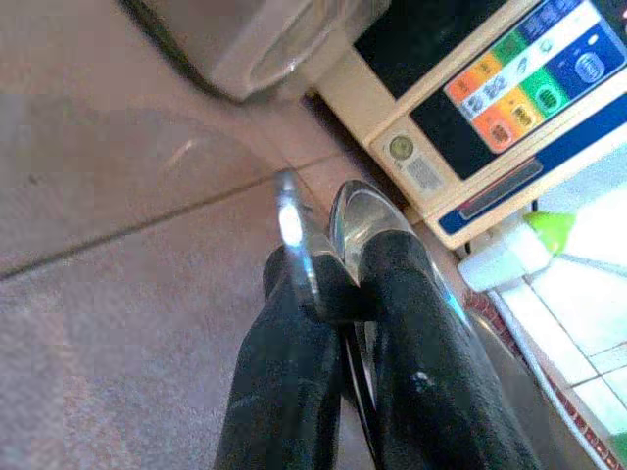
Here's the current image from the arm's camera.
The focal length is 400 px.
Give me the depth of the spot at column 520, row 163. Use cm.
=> 30 centimeters
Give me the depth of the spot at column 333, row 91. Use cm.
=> 33 centimeters
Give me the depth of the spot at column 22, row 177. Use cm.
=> 12 centimeters
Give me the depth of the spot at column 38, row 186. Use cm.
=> 12 centimeters
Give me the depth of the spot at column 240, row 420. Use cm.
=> 6 centimeters
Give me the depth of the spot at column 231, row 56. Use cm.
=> 20 centimeters
